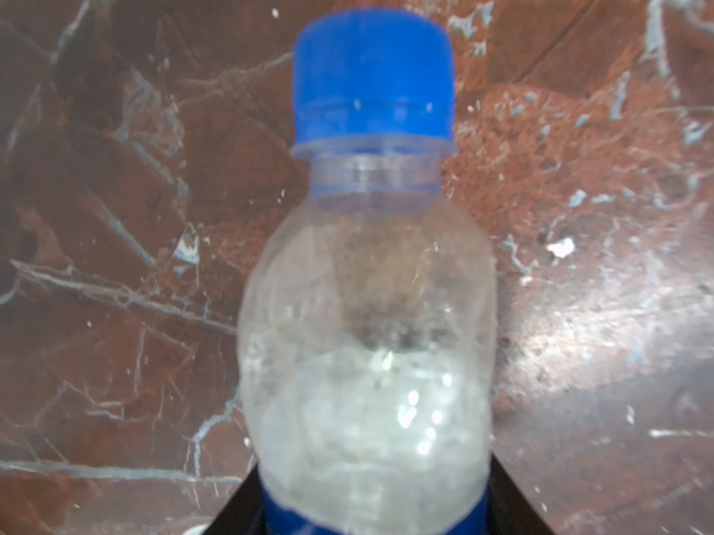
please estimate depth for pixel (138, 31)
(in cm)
Maybe 9.8 cm.
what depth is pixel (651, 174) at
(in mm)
Around 70 mm.
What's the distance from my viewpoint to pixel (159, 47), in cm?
I'd say 9.7 cm.
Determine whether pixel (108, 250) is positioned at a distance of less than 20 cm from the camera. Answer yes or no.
yes
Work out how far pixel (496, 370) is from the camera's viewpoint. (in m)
It's about 0.094 m away.
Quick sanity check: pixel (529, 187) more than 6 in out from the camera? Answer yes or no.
no
